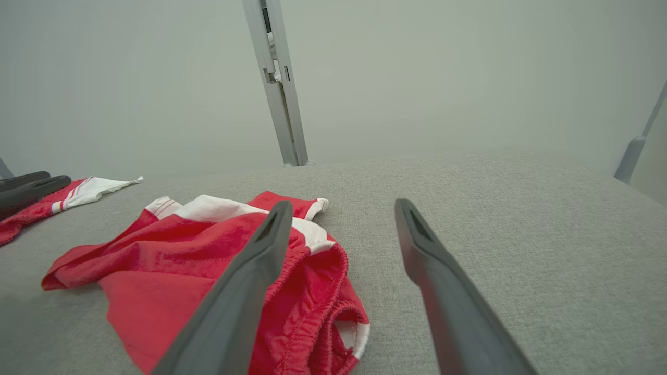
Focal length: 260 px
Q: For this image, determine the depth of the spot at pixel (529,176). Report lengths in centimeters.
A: 34.0 centimeters
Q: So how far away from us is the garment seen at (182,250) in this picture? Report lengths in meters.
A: 0.223 meters
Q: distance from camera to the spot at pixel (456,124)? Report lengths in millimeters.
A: 682 millimeters
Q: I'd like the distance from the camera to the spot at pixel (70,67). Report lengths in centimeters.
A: 64.3 centimeters
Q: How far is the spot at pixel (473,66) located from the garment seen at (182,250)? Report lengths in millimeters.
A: 696 millimeters
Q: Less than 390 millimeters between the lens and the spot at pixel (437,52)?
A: No
